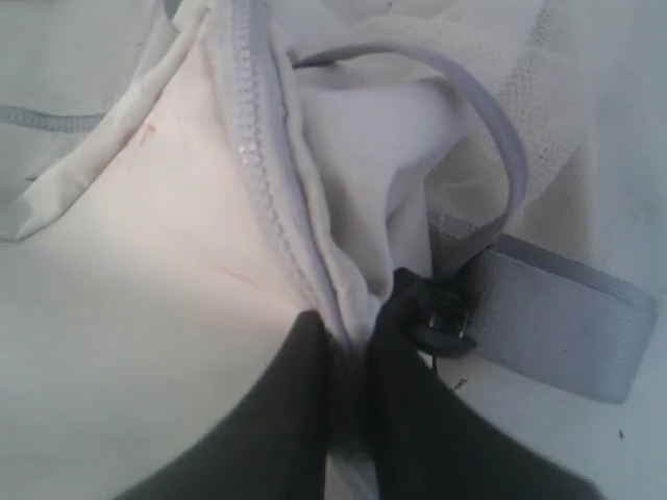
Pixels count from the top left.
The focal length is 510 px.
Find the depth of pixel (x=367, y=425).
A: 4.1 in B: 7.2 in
A
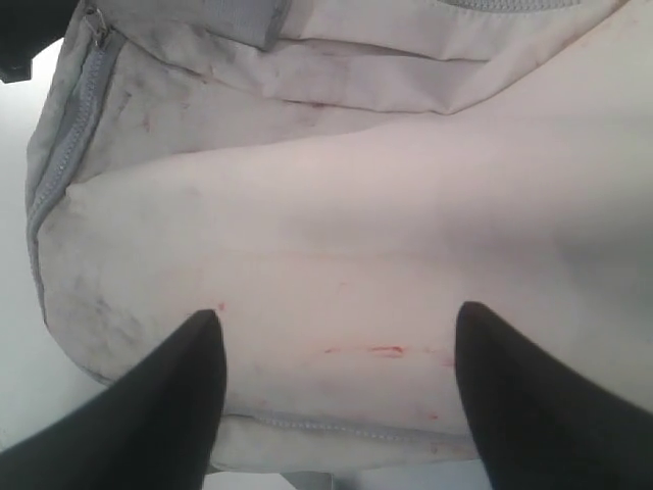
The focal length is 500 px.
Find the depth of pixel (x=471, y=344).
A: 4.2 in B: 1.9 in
A
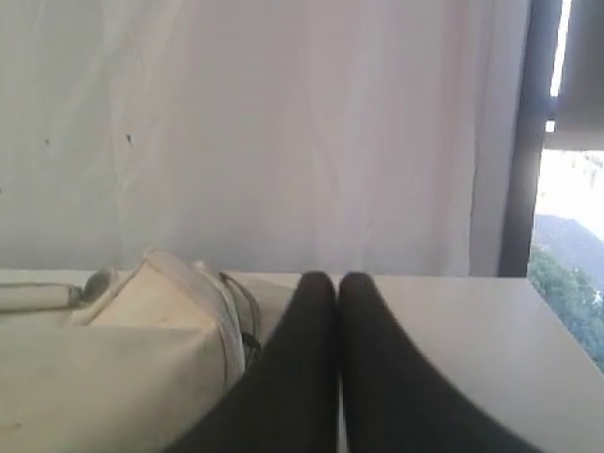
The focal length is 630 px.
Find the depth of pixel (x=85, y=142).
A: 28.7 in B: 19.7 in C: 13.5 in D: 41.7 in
A
